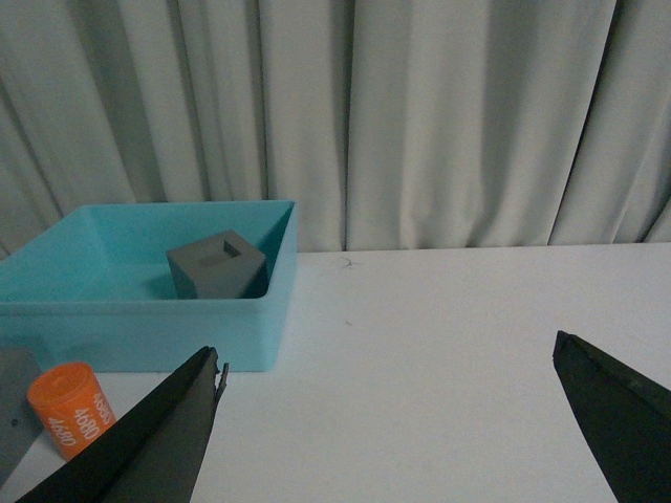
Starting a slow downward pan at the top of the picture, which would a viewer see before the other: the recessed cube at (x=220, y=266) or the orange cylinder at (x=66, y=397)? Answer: The recessed cube.
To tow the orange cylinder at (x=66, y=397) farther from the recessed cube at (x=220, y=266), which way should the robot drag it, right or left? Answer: Left.
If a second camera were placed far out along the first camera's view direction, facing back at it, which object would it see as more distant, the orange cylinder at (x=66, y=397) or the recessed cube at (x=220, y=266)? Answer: The orange cylinder.
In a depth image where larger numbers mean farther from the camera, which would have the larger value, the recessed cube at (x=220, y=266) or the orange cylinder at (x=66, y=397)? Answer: The recessed cube.
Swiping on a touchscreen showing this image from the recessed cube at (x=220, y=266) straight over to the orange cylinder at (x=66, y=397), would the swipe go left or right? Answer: Left.
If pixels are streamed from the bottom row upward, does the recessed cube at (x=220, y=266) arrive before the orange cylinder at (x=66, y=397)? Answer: No.
